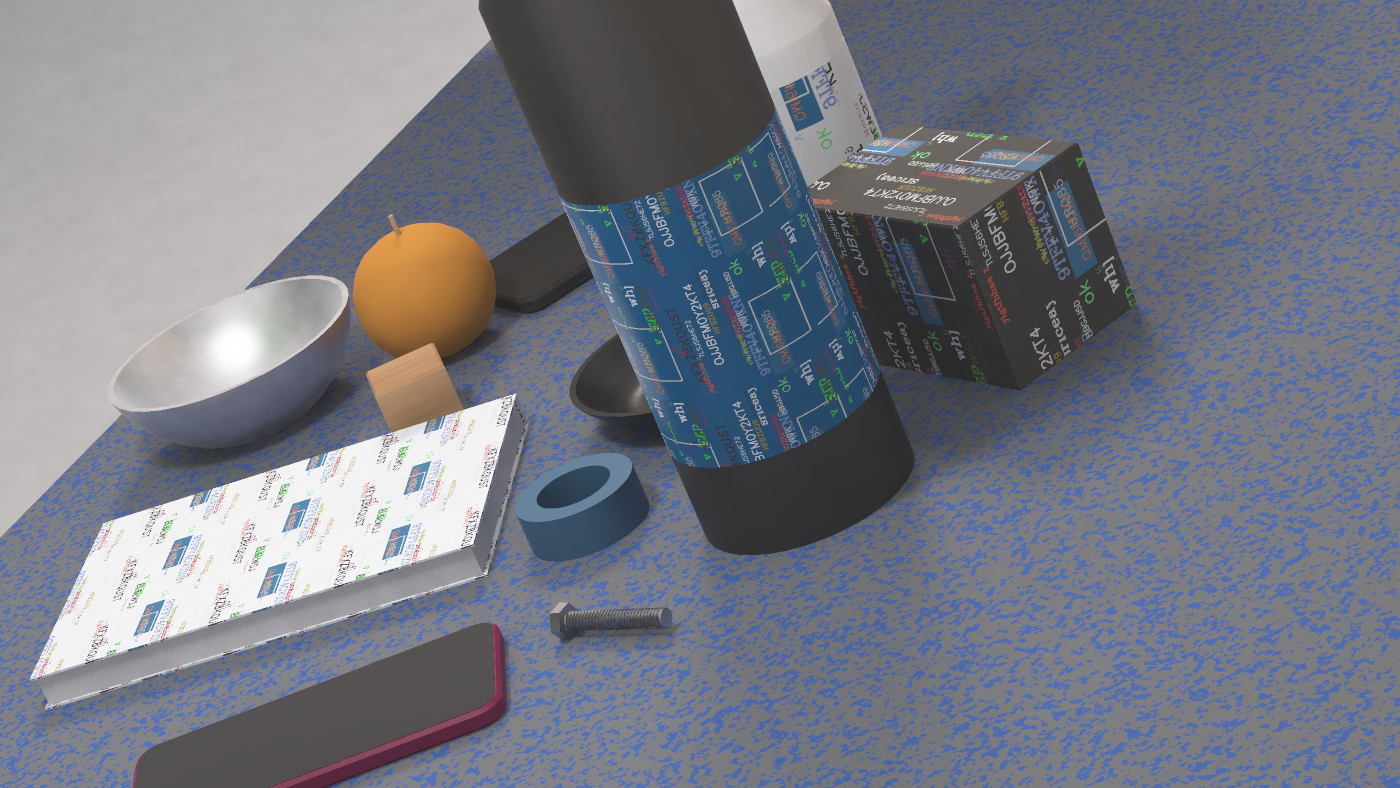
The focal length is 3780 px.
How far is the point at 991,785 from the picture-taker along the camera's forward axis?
48.66 inches

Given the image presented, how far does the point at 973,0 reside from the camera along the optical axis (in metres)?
1.91

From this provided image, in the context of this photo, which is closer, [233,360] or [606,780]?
[606,780]

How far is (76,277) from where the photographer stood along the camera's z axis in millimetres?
4378

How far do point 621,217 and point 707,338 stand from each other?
5.7 cm

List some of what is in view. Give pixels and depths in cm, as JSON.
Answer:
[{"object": "box", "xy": [973, 252], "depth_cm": 146.6}]

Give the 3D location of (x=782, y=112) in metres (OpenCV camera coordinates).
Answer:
(0.035, -0.121, 1.619)

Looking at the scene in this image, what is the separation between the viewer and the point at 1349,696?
120.2 centimetres

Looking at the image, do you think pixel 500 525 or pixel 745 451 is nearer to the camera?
pixel 745 451

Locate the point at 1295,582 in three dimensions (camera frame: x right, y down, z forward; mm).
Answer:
(202, 64, 1278)

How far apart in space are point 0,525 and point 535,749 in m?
2.48

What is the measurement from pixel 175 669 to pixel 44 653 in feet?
0.21

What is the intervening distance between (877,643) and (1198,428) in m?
0.15

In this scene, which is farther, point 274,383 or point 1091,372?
point 274,383

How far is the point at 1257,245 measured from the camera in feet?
5.01

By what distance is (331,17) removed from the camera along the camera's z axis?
493.4 cm

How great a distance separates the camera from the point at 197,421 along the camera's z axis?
5.615ft

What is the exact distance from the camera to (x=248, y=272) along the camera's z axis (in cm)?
416.7
